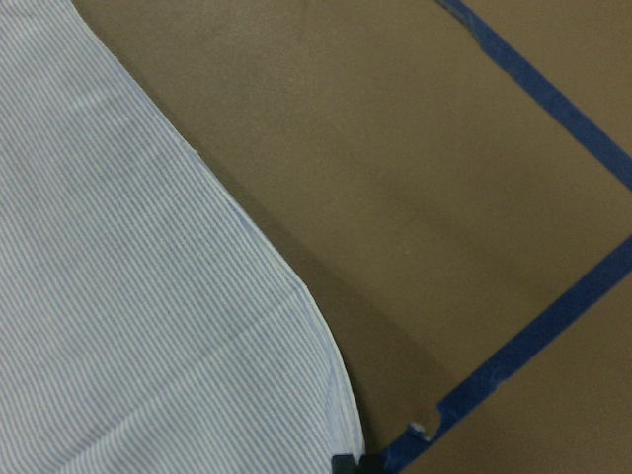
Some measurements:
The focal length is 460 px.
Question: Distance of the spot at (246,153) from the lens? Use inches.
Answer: 8.0 in

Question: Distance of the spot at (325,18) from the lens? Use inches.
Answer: 8.3 in

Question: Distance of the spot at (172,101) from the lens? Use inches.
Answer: 8.4 in

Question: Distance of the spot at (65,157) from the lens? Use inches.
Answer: 8.3 in

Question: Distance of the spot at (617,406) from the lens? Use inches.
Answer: 6.6 in

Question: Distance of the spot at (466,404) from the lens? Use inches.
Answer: 6.9 in

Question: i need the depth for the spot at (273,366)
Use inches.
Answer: 7.2 in

